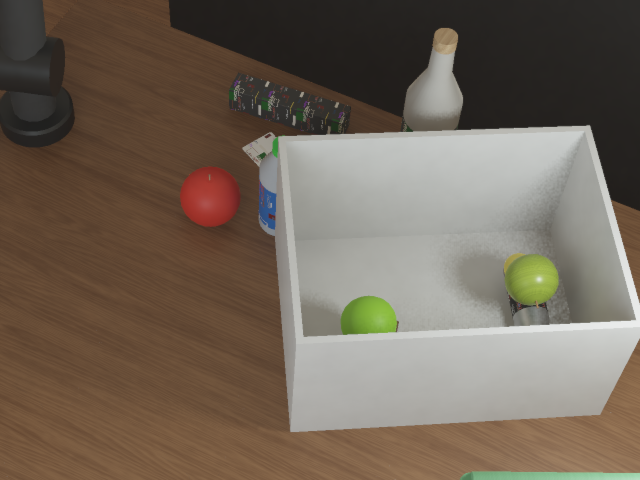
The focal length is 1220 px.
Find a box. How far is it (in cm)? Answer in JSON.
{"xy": [288, 106], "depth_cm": 178.9}
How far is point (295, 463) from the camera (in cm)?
151.1
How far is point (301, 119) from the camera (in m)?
1.80
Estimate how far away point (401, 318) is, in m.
1.64
